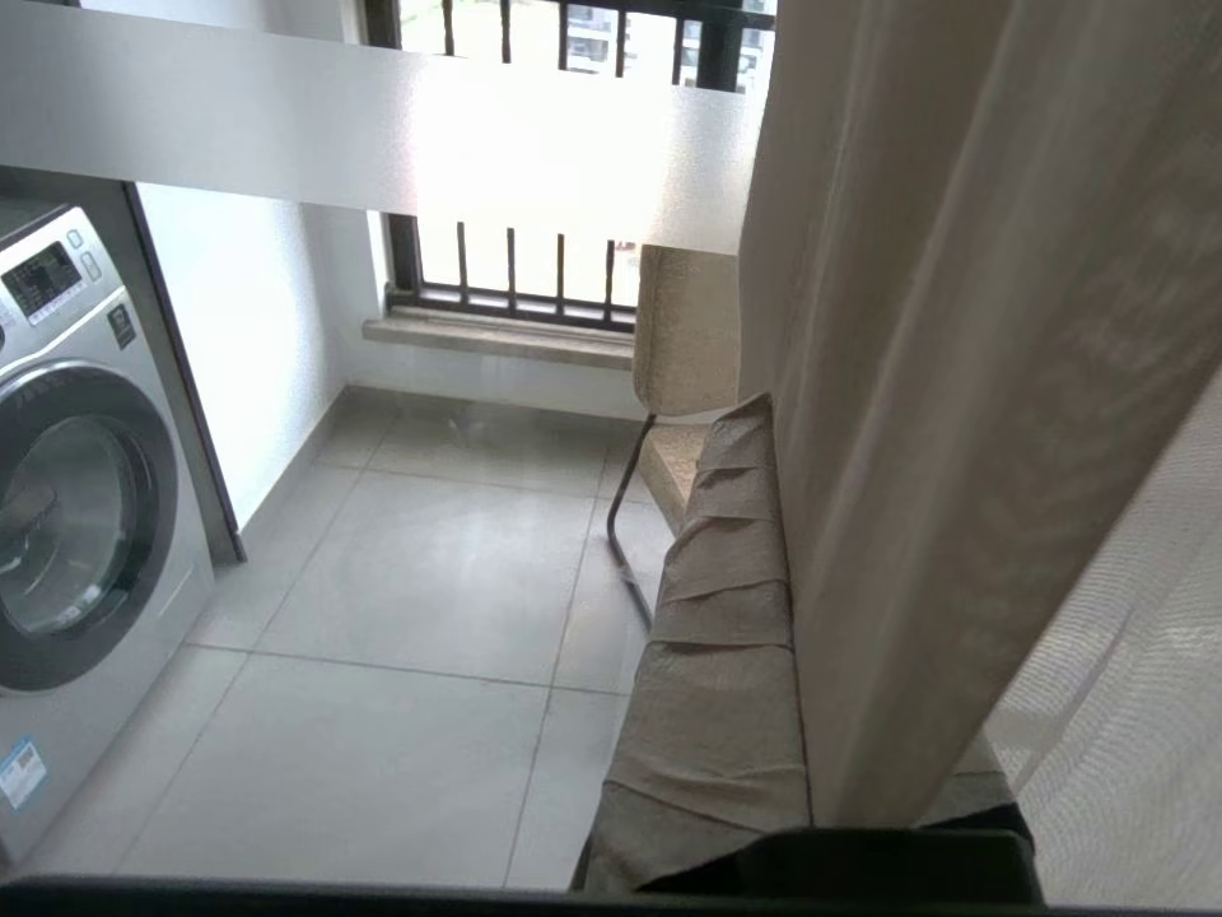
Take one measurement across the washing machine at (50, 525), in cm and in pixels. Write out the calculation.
True span ≈ 89.0 cm
Opposite edges: (50, 205), (50, 822)
Span in pixels = 822 − 205 = 617 px
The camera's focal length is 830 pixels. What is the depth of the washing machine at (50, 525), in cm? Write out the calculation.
Distance from the camera = focal length × true span / span in pixels = 830 × 89.0 / 617 = 119.7 cm
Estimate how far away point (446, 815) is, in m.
1.343
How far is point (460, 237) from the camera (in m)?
1.902
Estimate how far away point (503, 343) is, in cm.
196.0
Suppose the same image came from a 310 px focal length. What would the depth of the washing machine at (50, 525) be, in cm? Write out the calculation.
Distance from the camera = focal length × true span / span in pixels = 310 × 89.0 / 617 = 44.7 cm
